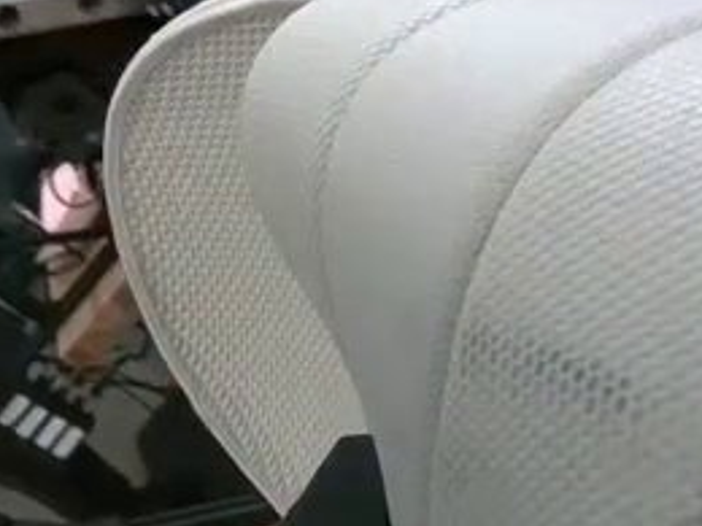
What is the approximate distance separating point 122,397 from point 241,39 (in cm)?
179.4

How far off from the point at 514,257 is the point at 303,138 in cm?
4.6

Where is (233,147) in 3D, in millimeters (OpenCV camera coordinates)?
(-18, -18, 137)

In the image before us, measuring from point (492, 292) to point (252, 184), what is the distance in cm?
6.3

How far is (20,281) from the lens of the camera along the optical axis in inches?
71.69

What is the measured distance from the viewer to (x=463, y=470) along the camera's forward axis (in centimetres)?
7.6

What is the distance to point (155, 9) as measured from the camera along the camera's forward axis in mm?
223

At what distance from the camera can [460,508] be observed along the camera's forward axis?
0.076 m

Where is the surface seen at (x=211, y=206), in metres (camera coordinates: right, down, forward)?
(-0.022, -0.009, 0.141)

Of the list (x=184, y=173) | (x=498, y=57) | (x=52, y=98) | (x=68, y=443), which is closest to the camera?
(x=498, y=57)

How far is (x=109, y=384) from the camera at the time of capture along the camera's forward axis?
5.911 ft

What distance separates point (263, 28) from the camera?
12.8cm

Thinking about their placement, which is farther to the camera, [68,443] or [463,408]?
[68,443]

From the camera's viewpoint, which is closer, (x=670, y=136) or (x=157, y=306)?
(x=670, y=136)

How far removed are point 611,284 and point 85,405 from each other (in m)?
1.836

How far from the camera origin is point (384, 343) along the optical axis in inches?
3.73

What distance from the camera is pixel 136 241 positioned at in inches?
5.69

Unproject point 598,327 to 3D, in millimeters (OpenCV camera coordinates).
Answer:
(19, 5, 68)

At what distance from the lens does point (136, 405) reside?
186.0 centimetres

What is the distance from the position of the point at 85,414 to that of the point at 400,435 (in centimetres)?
181.5

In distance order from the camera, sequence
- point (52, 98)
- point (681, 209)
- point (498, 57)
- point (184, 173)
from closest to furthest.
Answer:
point (681, 209) → point (498, 57) → point (184, 173) → point (52, 98)

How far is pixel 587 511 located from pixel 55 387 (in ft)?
5.936

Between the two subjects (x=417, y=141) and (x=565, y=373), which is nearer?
(x=565, y=373)
